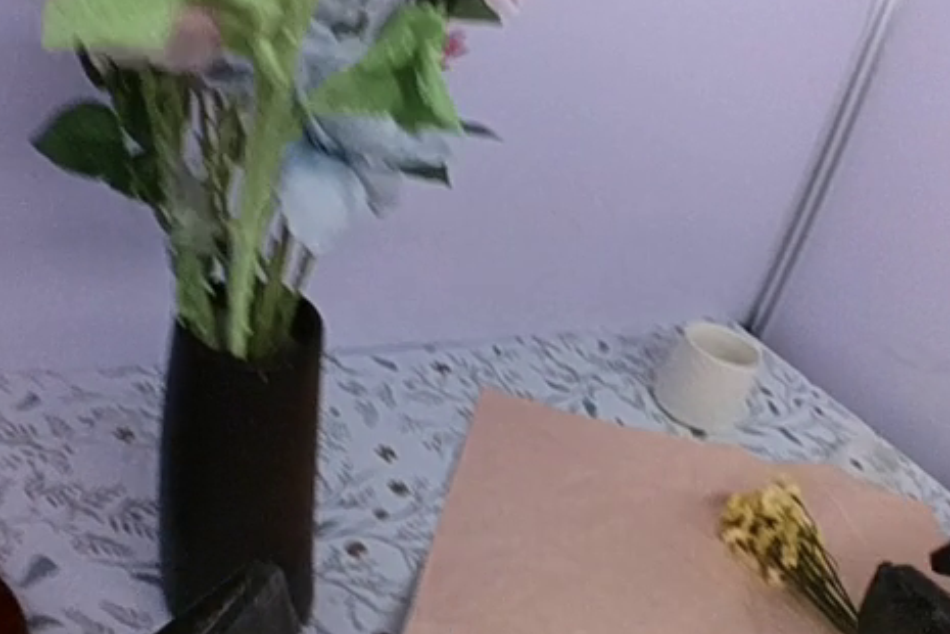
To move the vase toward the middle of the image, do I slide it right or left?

right

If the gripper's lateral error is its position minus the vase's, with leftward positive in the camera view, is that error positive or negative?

negative

